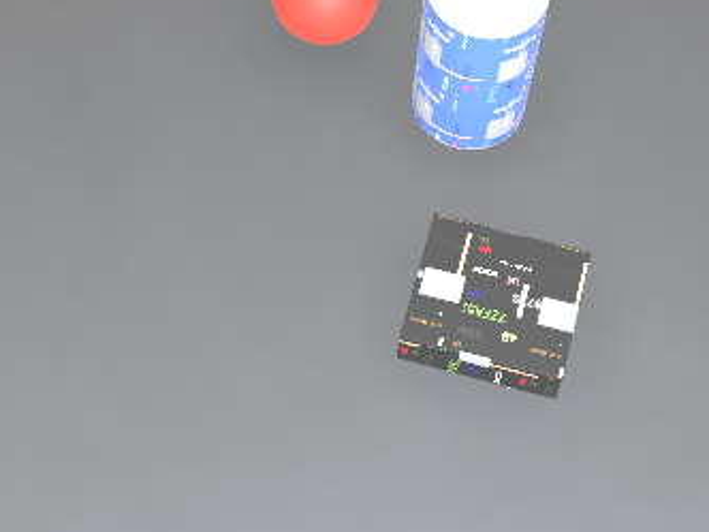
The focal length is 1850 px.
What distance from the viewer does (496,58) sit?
0.98 m

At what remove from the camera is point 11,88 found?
3.515 feet

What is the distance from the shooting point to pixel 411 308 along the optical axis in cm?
98.6

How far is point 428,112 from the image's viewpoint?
1.05 m

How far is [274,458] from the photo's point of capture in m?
0.97

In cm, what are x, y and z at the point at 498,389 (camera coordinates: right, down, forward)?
(7.8, 6.7, 99.7)

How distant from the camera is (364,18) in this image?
106.4cm

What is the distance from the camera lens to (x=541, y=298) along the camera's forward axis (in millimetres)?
992

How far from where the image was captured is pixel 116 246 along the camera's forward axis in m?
1.03
